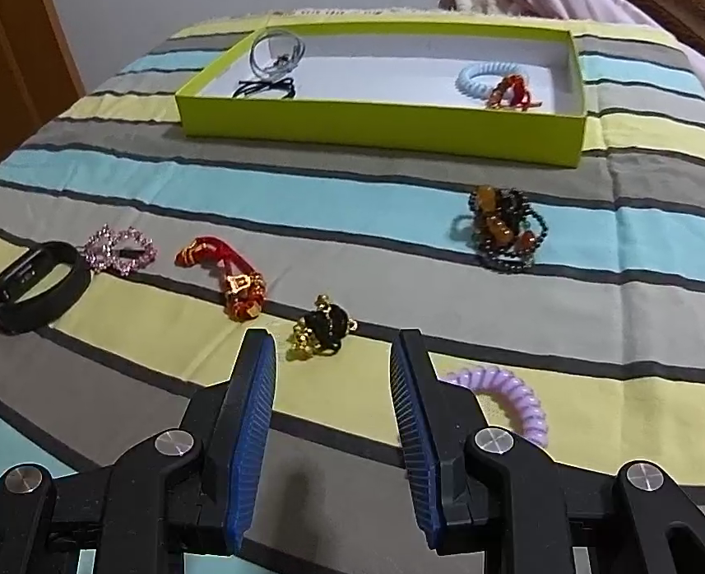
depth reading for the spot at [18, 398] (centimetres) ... 20.2
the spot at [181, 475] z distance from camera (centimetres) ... 7.5
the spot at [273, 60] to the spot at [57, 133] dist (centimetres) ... 21.9
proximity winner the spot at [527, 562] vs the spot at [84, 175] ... spot at [527, 562]
